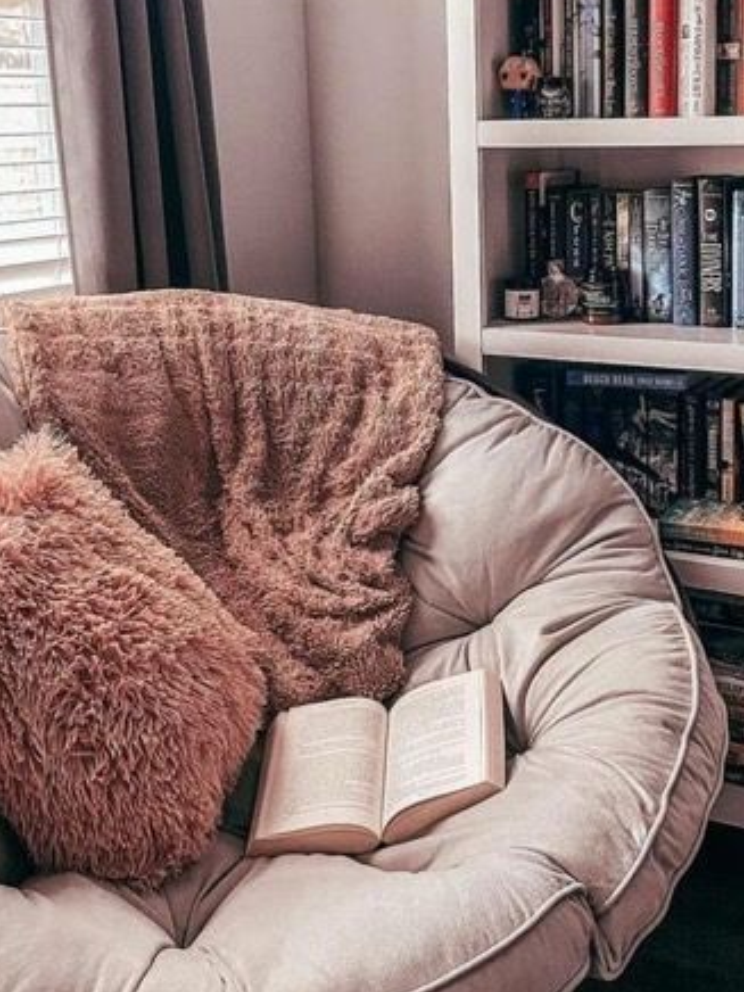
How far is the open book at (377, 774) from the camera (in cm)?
175.1
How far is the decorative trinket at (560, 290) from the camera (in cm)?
239.1
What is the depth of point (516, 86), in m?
2.326
